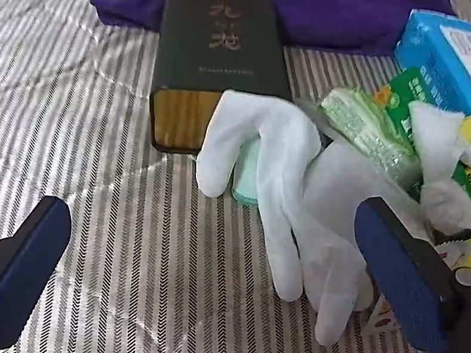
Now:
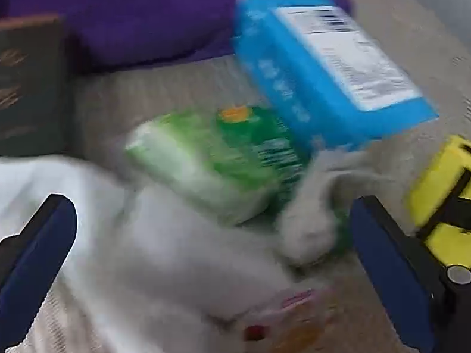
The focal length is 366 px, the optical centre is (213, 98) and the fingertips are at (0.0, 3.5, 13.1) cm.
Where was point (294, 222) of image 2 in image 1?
[441, 197]
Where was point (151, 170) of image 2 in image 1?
[338, 127]
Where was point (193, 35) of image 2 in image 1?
[361, 32]
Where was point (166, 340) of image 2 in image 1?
[333, 272]
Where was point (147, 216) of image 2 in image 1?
[343, 162]
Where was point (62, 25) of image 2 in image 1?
out of view
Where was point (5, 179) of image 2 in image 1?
[233, 108]
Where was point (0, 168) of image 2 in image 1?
[232, 98]
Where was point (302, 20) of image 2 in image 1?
[458, 40]
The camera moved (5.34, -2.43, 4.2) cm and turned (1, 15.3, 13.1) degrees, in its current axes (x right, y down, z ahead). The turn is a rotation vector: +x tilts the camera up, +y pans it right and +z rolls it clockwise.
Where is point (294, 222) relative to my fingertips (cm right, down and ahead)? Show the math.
Same point in image 1: (441, 197)
Lens distortion: large, but it mostly cancels out here
Without the rotation = (441, 197) rotated by (-1, -15.3, -13.1) degrees = (338, 154)
Shift in y = 154 − 222 = -68 px
Pixels from centre = 154 − 98 = 56 px
Depth = (focal length × move down − pixels from centre × move ahead) ÷ shift = (366 × (-2.43) − 56 × 4.2) ÷ (-68) = (-889.38 − 235.2) ÷ (-68) = -1124.58 ÷ (-68) = 16.5 cm
Right of the camera ≈ 3.9 cm
Down from the camera ≈ 5.9 cm
From the fingertips = (right, down, depth) − fingertips = (3.9, 5.9, 16.5) − (0.0, 3.5, 13.1) = (3.9, 2.4, 3.4) cm
Is that point where the fingertips would close? no
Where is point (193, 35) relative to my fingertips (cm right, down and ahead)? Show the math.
Same point in image 1: (361, 32)
Lens distortion: too large to triangulate
Estimated depth ≈ 29.4 cm
Right of the camera ≈ -1.7 cm
Down from the camera ≈ -5.2 cm
From the fingertips = (right, down, depth) − fingertips = (-1.7, -5.2, 29.4) − (0.0, 3.5, 13.1) = (-1.7, -8.7, 16.3) cm
Is that point where the fingertips would close? no
